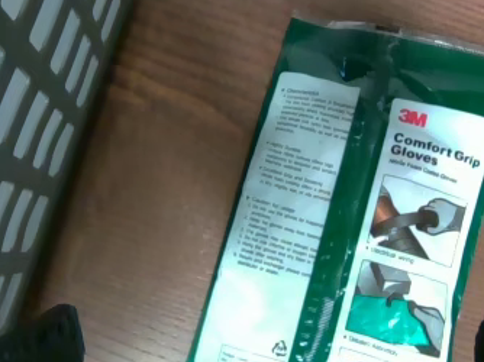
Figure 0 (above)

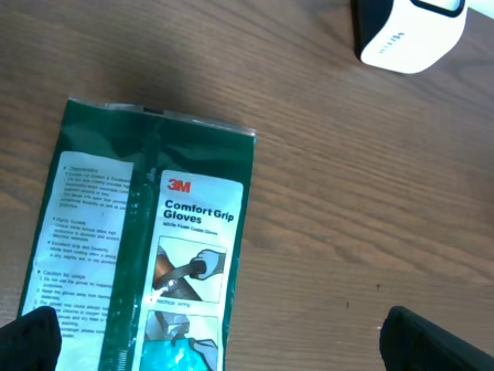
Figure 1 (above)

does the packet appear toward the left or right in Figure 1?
left

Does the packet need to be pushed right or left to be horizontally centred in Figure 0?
left

